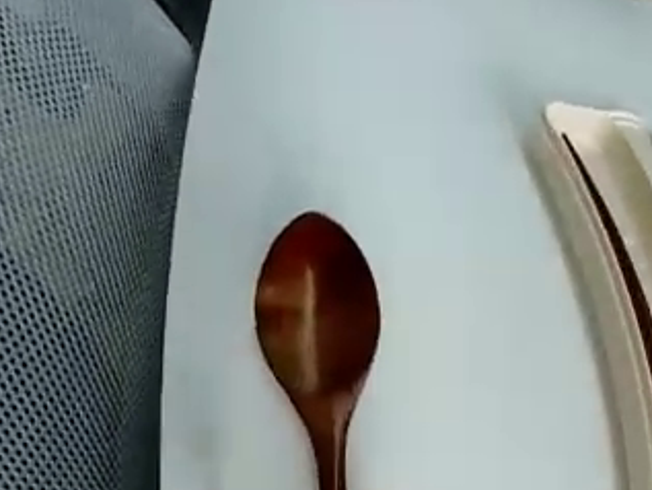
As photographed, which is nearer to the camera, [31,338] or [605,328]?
[31,338]

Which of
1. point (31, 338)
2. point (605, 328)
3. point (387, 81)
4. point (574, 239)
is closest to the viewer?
point (31, 338)

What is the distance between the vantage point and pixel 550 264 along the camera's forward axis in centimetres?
16.3

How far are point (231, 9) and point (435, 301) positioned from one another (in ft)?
0.76

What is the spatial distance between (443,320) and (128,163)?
144 millimetres

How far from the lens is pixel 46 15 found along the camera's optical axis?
12.9cm

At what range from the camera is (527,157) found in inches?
7.59

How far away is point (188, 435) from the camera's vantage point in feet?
0.41

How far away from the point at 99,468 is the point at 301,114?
6.88 inches

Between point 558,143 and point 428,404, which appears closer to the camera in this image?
point 428,404

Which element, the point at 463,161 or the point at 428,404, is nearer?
the point at 428,404

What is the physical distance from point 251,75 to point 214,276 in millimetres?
120

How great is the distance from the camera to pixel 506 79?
22.6cm

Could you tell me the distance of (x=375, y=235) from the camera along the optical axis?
0.17 m

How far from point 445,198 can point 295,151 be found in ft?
0.22

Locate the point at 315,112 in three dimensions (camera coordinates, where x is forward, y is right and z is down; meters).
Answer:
(0.201, -0.004, -0.063)

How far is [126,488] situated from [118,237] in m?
0.10

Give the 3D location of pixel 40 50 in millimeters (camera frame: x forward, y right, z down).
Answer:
(128, -104, -80)

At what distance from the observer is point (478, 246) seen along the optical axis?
6.51 inches

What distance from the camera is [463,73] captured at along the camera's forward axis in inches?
8.85

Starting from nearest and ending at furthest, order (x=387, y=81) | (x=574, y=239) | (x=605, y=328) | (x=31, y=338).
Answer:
(x=31, y=338) < (x=605, y=328) < (x=574, y=239) < (x=387, y=81)

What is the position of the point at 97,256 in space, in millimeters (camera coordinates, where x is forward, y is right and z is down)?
(149, -86, 2)

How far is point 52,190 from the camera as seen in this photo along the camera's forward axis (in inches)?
5.20
